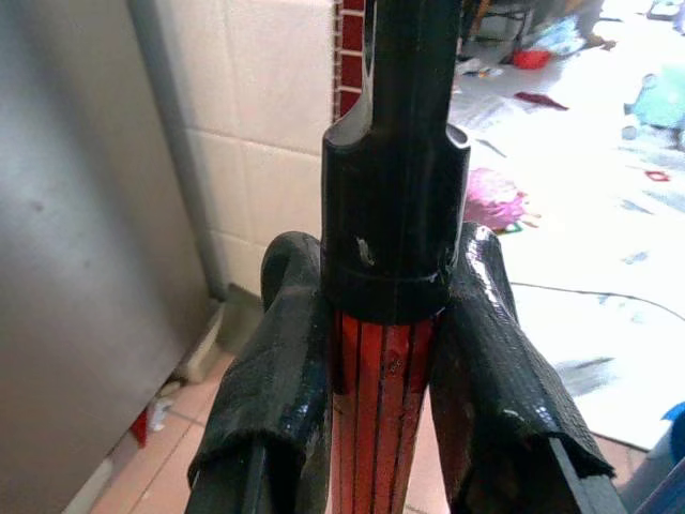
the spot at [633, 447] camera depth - 33.7 inches.
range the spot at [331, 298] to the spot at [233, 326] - 38.8 inches.
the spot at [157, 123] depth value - 27.3 inches.
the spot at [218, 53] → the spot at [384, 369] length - 29.3 inches.
